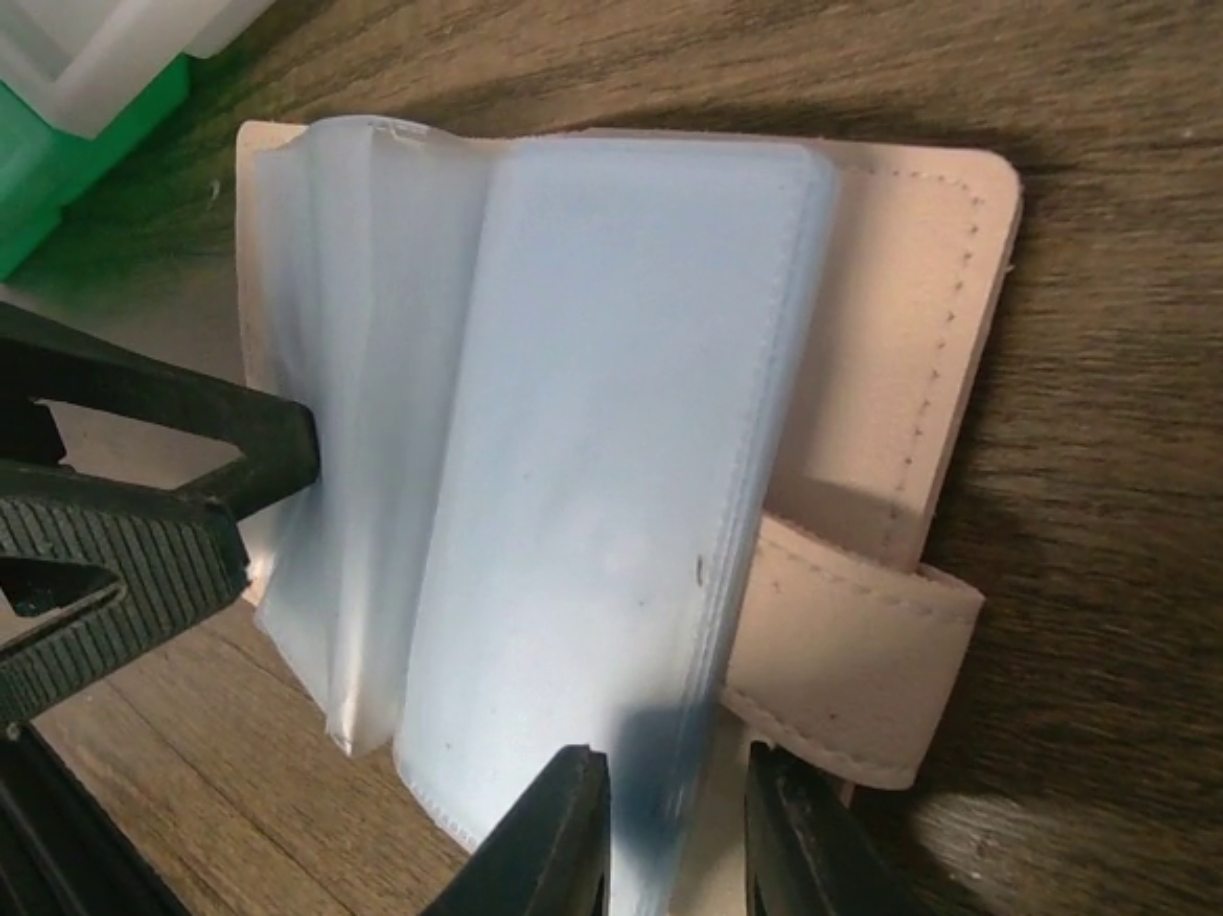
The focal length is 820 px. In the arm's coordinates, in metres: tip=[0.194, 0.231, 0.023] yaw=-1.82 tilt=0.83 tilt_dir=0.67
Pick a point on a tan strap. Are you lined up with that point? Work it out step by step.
Tan strap: pixel (858, 649)
Going straight down, the gripper lands at: (678, 796)
Offset right in the picture ≈ 0.022 m
Offset up in the picture ≈ 0.019 m
Picture right, in the arm's axes = (cos(yaw), sin(yaw)) = (cos(-1.82), sin(-1.82)) = (-0.247, -0.969)
Picture up, in the arm's axes = (-sin(yaw), cos(yaw)) = (0.969, -0.247)
Move = offset right × picture right + offset up × picture up = 0.022 × (-0.247, -0.969) + 0.019 × (0.969, -0.247) = (0.013, -0.026) m
Target = tip + move = (0.194, 0.231) + (0.013, -0.026) = (0.207, 0.205) m
Length of the move = √(0.013² + (-0.026)²) = 0.029 m
Lined up (within 0.02 m)? 0.029 ≥ 0.02, so no
